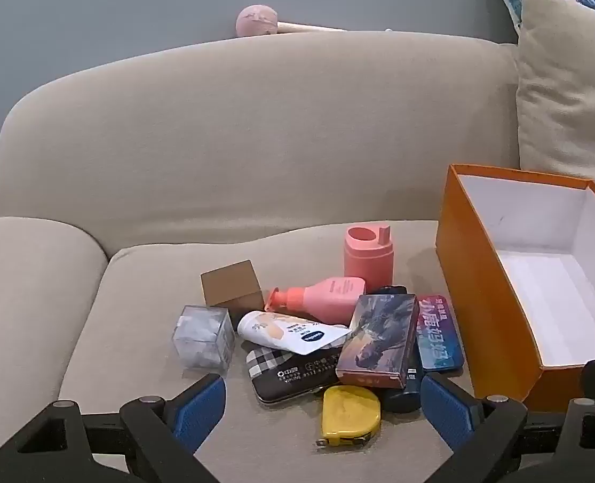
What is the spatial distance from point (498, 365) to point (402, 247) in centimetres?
26.0

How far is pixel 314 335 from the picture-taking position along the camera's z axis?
1.107 ft

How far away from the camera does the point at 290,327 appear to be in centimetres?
35.0

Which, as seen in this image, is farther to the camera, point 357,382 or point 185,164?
point 185,164

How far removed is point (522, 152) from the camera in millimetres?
542

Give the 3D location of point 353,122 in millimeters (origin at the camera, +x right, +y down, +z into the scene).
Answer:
(81, -179, 577)

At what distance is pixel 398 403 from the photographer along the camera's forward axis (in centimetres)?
31.5

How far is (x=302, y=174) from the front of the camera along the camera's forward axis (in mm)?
595

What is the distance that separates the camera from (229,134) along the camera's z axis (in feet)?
1.898

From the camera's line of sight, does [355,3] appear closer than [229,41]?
No

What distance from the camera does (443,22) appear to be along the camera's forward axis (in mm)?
686

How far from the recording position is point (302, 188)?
1.971ft

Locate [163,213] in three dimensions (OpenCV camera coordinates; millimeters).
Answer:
(-212, -47, 610)

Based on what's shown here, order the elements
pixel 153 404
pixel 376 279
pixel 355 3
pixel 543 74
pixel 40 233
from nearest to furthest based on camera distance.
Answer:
pixel 153 404 → pixel 376 279 → pixel 543 74 → pixel 40 233 → pixel 355 3

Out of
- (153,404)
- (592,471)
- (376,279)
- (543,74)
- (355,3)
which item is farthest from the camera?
(355,3)

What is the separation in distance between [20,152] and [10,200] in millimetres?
88

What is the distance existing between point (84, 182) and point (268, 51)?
0.357 m

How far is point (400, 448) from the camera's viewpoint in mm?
297

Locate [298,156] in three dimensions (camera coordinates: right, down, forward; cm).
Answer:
(0.0, -12.7, 58.8)

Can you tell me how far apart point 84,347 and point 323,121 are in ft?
1.474

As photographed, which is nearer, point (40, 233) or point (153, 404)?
point (153, 404)

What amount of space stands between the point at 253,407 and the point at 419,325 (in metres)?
0.183

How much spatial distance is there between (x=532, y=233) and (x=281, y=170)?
1.227 feet
